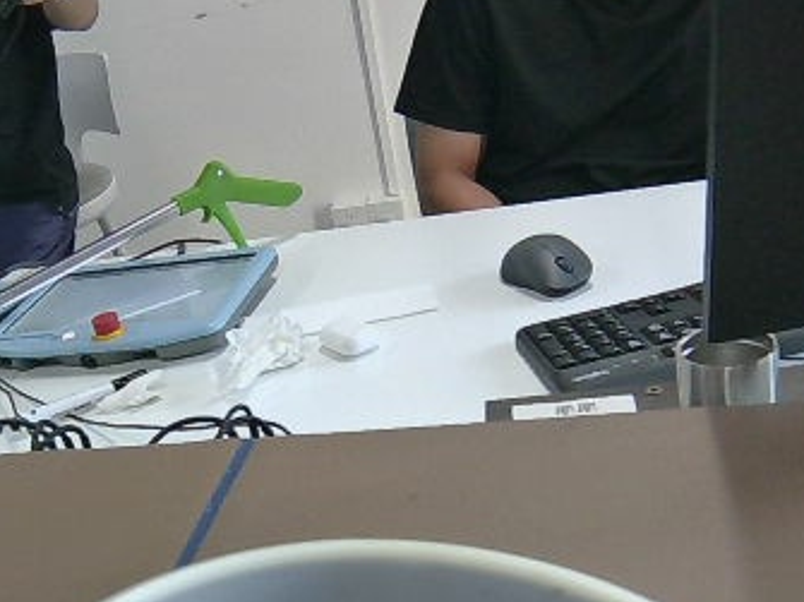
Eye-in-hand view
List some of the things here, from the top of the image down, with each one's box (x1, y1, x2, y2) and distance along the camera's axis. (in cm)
1. white chair: [58, 50, 120, 235], 192.5 cm
2. green reacher grabber: [173, 161, 302, 247], 131.5 cm
3. black computer mouse: [499, 233, 593, 297], 108.6 cm
4. black keyboard: [516, 283, 703, 393], 92.2 cm

